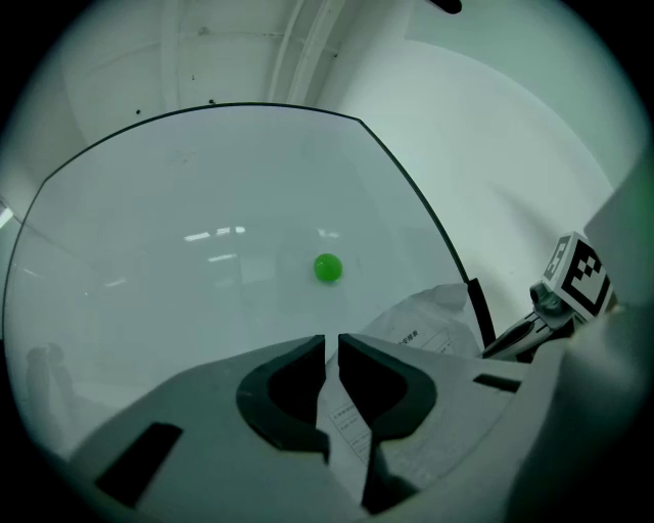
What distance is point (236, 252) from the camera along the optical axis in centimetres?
13.8

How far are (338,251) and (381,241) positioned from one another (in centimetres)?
6.9

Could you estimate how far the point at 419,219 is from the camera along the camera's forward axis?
0.260 meters

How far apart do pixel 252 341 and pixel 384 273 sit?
0.158 m

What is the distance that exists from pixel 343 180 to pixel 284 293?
0.198 m

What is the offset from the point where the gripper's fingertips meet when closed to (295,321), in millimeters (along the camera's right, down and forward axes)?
(-36, 1, 21)

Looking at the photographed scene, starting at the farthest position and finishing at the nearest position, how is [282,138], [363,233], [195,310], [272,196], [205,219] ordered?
[282,138] → [363,233] → [272,196] → [205,219] → [195,310]

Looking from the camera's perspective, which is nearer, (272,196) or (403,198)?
(272,196)

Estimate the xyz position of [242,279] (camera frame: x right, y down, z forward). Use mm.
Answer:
(-78, 18, 131)

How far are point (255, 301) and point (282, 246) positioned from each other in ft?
0.200

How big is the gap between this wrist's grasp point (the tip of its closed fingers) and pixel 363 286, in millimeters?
68

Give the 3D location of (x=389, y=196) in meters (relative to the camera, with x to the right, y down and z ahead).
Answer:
(0.113, -0.116, 0.256)

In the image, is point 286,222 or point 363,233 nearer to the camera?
point 286,222

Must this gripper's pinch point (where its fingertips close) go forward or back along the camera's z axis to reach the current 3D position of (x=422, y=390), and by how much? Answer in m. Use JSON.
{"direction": "back", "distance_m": 0.066}

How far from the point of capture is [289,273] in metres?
0.147

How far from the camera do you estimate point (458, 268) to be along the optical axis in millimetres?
246

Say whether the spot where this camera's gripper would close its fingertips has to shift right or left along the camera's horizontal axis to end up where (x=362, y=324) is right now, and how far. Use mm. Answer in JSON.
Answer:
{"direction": "right", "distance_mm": 27}

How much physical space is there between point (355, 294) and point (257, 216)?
138 millimetres

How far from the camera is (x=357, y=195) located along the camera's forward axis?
8.91 inches

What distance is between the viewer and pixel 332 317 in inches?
5.61

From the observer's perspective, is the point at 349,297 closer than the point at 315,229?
Yes

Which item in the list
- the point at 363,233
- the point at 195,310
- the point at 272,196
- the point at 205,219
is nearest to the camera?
the point at 195,310

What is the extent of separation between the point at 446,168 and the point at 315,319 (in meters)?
0.557

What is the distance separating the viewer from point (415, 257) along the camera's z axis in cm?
21.3

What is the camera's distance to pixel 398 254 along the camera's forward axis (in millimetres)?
202

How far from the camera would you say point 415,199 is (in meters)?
0.286

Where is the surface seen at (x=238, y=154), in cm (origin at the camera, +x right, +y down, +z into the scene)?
(-13.7, -16.3, 19.1)
